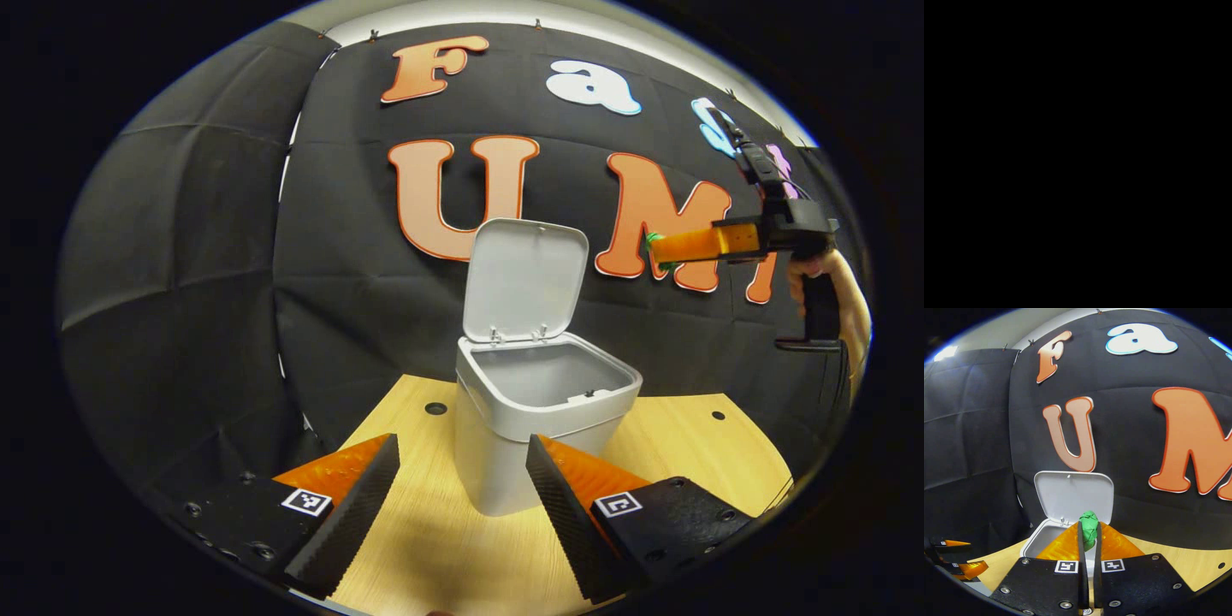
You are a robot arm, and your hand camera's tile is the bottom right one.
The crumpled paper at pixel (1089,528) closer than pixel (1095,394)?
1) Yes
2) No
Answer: 1
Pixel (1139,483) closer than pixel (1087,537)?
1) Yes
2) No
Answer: 2
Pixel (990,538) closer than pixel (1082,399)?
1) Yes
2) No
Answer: 2
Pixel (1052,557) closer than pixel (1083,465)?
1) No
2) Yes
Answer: 2
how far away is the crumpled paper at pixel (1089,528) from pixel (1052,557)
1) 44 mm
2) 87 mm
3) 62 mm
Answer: 3
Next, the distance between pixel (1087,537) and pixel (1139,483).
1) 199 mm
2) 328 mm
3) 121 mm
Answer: 2
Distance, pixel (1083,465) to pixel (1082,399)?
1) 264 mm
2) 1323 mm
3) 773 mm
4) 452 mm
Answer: 1
